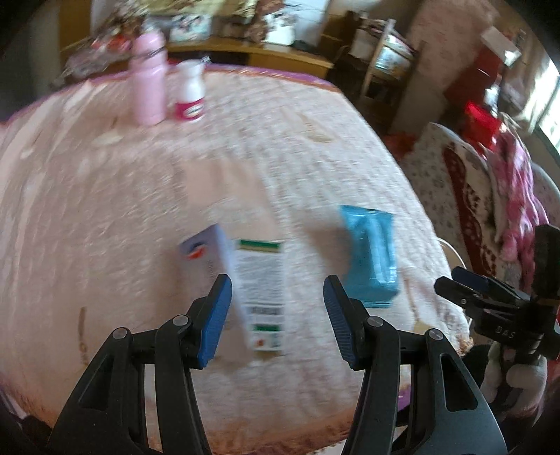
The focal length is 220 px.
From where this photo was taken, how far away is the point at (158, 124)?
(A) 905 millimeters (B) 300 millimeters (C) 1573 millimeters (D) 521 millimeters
(B) 300 millimeters
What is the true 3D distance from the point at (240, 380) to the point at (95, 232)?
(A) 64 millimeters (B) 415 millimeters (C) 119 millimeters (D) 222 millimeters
(D) 222 millimeters
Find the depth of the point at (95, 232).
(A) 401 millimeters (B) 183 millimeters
(B) 183 millimeters
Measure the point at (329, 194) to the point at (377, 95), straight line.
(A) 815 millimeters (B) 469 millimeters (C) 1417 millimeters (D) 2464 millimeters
(C) 1417 millimeters
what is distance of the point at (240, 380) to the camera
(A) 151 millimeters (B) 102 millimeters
(A) 151 millimeters
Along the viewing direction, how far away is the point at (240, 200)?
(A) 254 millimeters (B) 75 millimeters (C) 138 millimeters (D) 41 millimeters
(A) 254 millimeters
